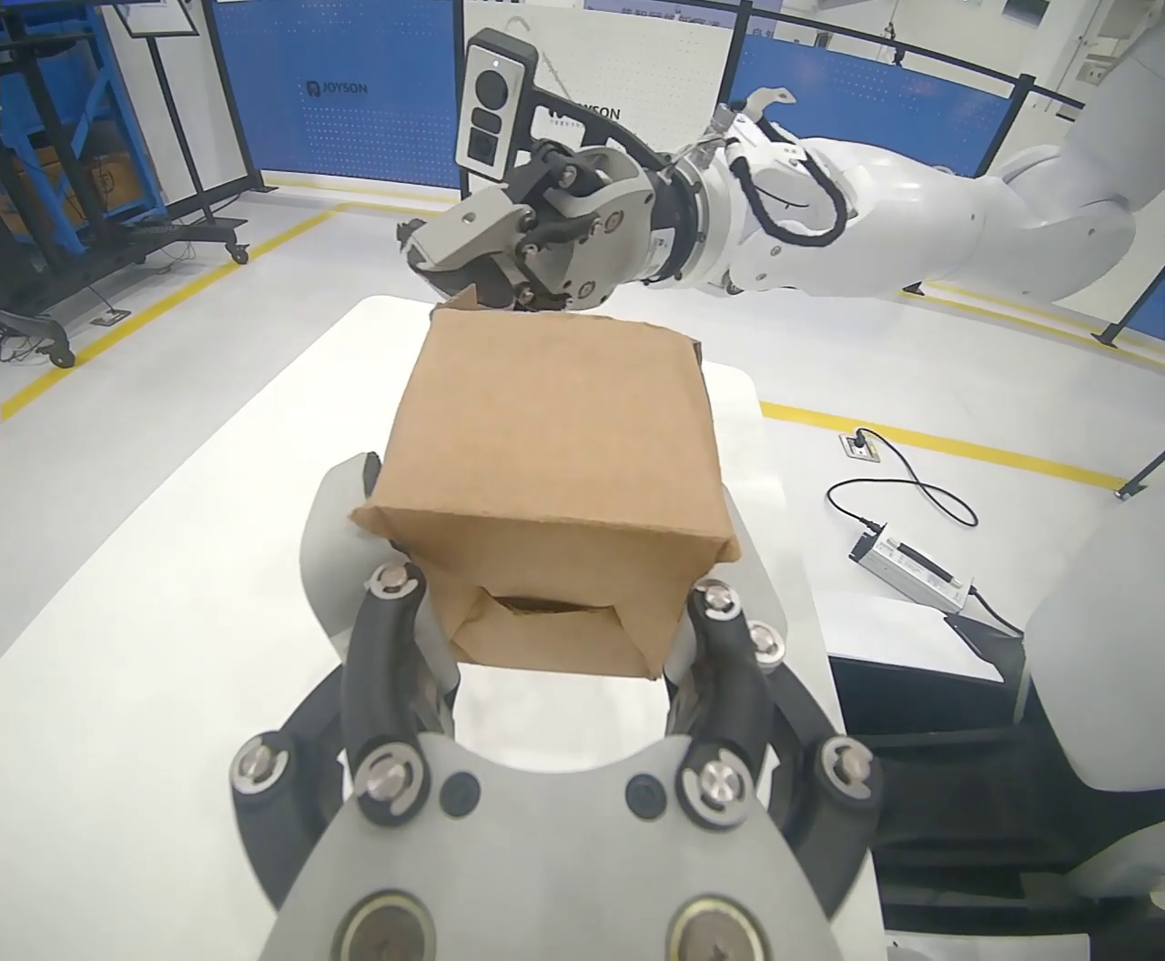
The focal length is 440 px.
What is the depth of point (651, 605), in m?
0.104
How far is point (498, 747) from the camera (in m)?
0.270
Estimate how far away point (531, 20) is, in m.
2.076
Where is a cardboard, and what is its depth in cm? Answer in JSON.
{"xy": [552, 489], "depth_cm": 8.6}
